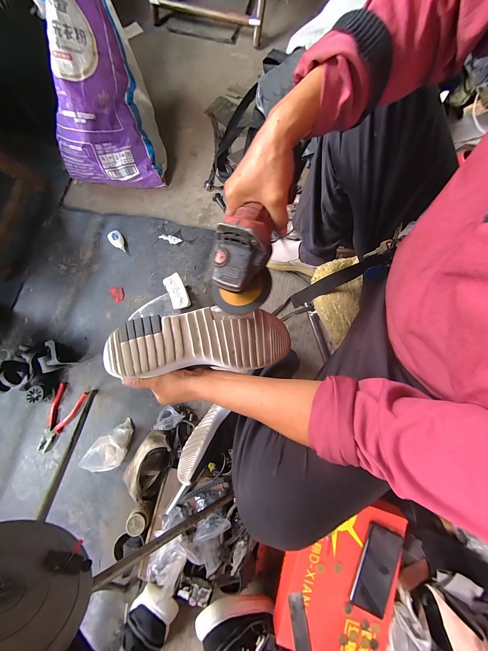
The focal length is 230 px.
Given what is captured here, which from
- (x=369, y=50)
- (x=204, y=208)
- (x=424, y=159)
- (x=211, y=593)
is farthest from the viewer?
(x=204, y=208)

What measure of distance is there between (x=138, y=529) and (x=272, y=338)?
563 mm

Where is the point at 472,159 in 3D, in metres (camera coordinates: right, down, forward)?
(0.227, -0.165, 0.229)

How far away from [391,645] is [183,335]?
29.19 inches

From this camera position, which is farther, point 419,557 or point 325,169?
point 419,557

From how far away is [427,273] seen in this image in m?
0.256

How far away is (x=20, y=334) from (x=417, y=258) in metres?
0.983

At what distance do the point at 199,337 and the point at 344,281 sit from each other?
314mm

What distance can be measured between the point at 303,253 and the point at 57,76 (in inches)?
29.17

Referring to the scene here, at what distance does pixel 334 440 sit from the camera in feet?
0.802

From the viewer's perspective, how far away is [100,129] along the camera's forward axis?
0.654 metres

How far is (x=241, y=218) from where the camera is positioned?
0.293 meters

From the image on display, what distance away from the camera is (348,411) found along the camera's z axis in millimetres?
250

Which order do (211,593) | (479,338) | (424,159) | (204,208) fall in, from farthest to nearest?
(204,208) > (211,593) > (424,159) > (479,338)

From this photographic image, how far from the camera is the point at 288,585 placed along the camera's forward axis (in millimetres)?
493

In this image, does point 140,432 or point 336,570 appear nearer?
point 336,570

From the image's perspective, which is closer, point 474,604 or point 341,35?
point 341,35

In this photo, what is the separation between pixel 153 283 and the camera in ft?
2.508

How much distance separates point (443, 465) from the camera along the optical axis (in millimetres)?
176

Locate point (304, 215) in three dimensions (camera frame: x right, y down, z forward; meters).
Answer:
(0.158, -0.286, 0.598)

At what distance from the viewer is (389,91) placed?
26.4cm

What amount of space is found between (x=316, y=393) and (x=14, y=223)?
3.350 ft

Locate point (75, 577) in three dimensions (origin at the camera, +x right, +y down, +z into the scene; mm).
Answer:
(-201, 300, 273)
